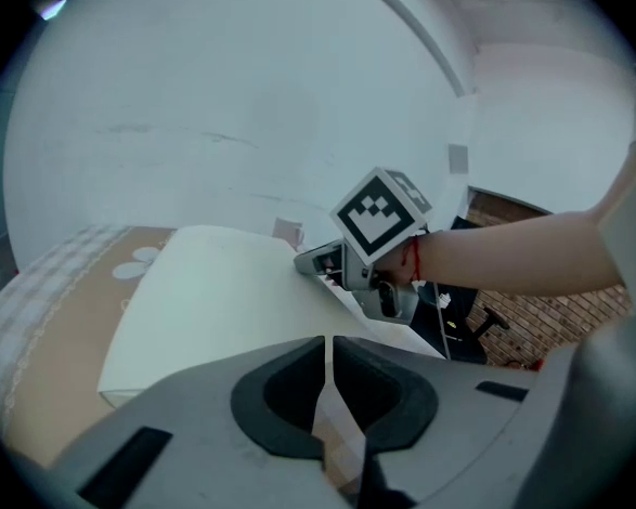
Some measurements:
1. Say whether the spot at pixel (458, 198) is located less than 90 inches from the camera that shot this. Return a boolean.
true
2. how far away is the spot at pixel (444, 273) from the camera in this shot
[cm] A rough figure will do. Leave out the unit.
13
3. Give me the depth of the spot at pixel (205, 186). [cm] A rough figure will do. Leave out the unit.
42
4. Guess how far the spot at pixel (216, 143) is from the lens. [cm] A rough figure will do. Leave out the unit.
38
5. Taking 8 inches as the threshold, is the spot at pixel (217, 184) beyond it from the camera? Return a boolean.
true
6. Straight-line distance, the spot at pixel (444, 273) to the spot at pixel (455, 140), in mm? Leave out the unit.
1415
